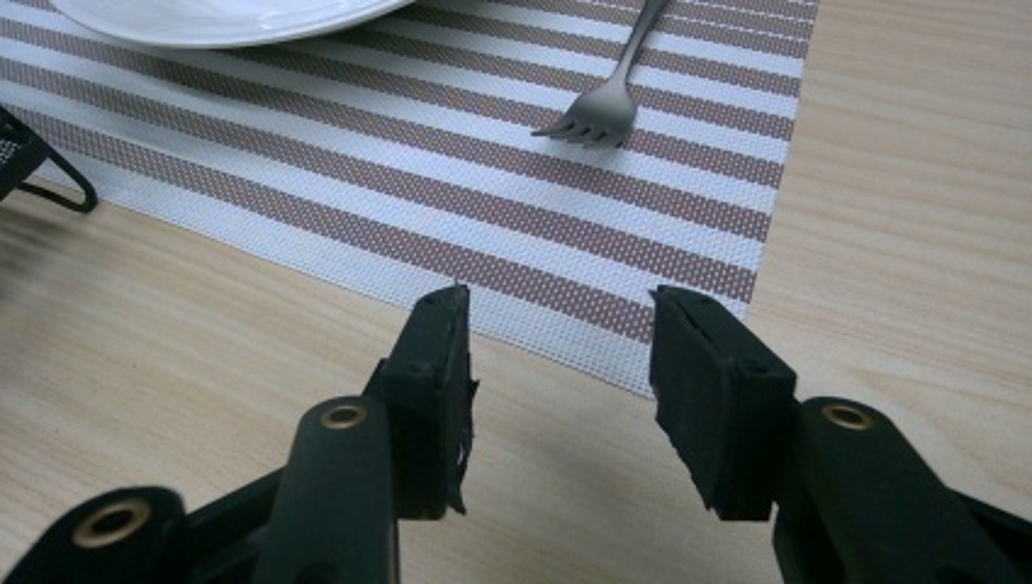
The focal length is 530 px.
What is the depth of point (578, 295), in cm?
15.7
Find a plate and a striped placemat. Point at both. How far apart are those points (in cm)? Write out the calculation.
Plate: pixel (251, 25), depth ~ 19.0 cm
Striped placemat: pixel (339, 152), depth ~ 19.3 cm
Offset across the image ~ 5.5 cm
Depth offset = 19.3 - 19.0 = 0.3 cm
Total distance = sqrt(offset across the image**2 + depth offset**2) = sqrt(5.5**2 + 0.3**2) = 5.5 cm
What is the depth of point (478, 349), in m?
0.150
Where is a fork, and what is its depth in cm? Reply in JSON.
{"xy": [597, 122], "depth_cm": 18.6}
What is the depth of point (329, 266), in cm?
16.8
